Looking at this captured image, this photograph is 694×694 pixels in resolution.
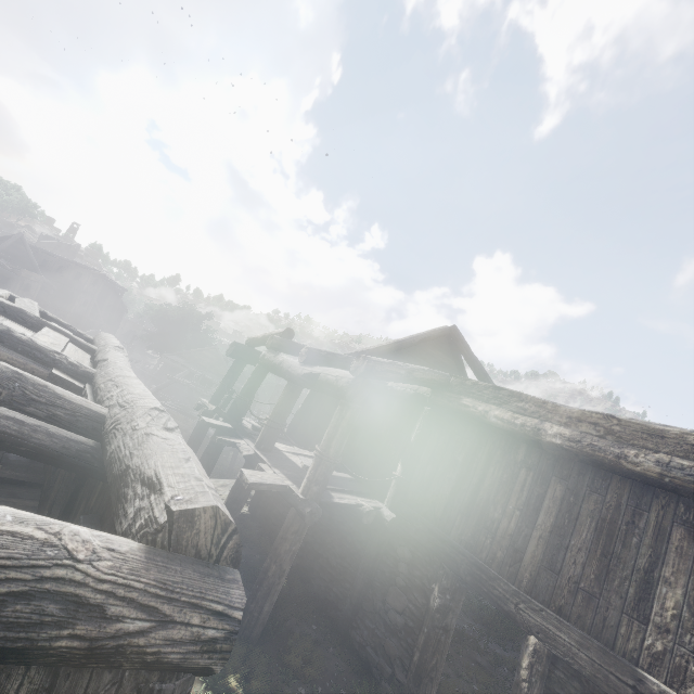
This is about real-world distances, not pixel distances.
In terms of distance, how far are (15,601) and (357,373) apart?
530cm

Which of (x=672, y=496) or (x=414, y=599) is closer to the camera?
(x=672, y=496)

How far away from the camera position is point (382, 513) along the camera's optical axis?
6957mm

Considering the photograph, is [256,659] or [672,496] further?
[256,659]

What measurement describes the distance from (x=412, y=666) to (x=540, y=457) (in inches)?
156

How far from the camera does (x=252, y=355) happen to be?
1194 cm

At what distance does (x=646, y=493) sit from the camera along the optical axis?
4.58 metres

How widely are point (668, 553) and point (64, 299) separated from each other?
2112 inches

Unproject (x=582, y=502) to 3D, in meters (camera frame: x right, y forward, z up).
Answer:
(3.41, 5.01, -2.25)

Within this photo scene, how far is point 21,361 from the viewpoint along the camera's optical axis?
4266 mm

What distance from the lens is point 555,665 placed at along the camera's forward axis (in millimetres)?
4461

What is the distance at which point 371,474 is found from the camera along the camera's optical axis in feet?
26.3

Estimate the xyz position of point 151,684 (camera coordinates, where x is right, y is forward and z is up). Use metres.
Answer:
(-0.82, 1.45, -1.41)

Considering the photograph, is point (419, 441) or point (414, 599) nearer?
point (414, 599)

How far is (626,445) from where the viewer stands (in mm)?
4914

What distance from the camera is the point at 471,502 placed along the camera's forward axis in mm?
6133

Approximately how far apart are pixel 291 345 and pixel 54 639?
9134 millimetres

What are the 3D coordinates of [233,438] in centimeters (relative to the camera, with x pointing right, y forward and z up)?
(-266, 815, -215)

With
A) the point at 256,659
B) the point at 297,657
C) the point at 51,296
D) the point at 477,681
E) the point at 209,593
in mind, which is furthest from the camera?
the point at 51,296

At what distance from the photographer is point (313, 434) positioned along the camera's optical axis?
10352 millimetres

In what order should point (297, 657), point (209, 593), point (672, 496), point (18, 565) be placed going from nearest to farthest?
1. point (18, 565)
2. point (209, 593)
3. point (672, 496)
4. point (297, 657)

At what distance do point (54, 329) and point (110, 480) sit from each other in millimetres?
5516

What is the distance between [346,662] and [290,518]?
2.76 metres
